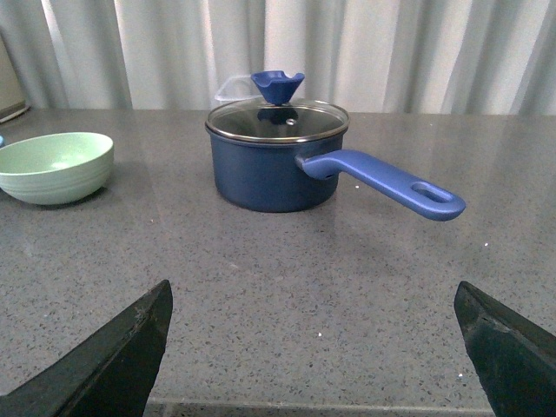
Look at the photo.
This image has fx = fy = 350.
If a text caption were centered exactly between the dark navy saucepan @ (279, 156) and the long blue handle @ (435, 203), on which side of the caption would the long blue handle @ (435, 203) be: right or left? right
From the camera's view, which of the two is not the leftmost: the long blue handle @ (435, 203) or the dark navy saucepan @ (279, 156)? the long blue handle
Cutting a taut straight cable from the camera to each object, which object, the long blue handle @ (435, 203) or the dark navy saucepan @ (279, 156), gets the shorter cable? the long blue handle
